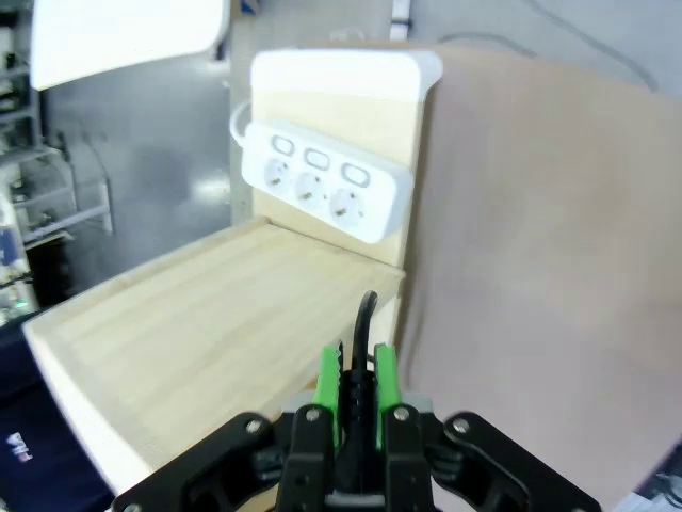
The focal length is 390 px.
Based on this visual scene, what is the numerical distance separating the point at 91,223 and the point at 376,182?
395.0 cm

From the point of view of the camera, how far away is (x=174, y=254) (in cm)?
36.0

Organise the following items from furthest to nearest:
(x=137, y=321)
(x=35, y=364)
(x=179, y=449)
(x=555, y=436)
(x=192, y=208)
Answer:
(x=192, y=208)
(x=35, y=364)
(x=555, y=436)
(x=137, y=321)
(x=179, y=449)

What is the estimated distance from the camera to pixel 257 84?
39.1 cm

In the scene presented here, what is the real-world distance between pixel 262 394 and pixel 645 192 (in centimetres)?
36.0

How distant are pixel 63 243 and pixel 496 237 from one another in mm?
5361

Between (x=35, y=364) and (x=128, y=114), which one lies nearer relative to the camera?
(x=35, y=364)

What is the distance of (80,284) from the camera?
4.056 m

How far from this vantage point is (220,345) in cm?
25.6

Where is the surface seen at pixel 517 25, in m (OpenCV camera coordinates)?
(0.548, -0.746, 0.952)

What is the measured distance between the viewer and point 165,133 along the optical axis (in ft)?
7.107

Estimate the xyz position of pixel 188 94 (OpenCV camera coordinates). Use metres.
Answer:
(-0.873, -0.966, 1.930)

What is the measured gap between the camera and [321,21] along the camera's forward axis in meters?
1.322

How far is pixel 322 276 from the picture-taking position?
0.355m

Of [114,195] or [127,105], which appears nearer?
[127,105]

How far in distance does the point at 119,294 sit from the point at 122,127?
2.824 meters

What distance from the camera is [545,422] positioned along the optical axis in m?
0.407
